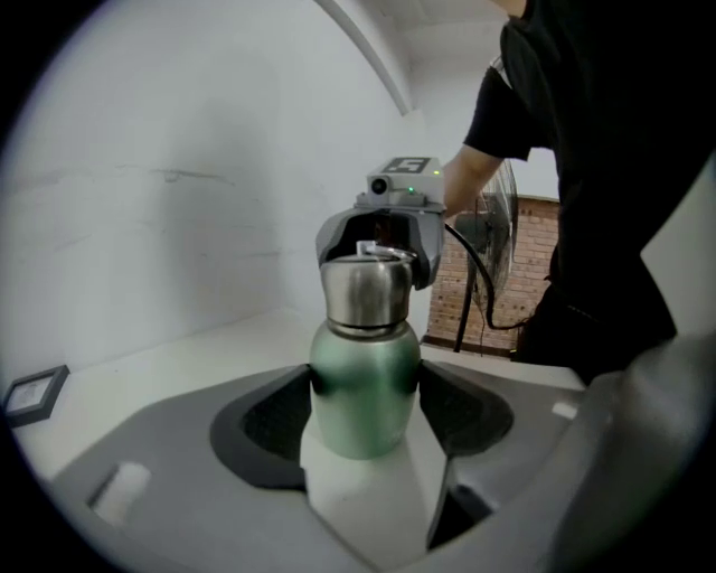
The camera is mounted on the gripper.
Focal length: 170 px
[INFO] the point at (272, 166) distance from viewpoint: 31.8cm
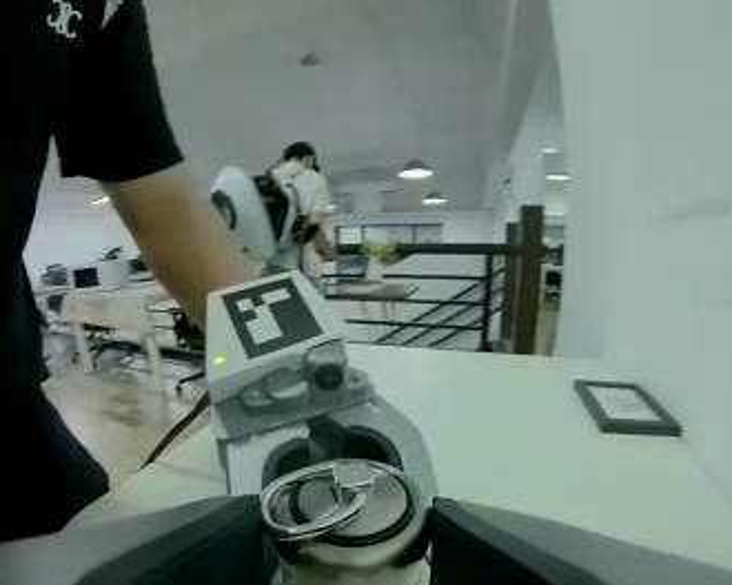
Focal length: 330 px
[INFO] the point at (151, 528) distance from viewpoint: 5.5cm
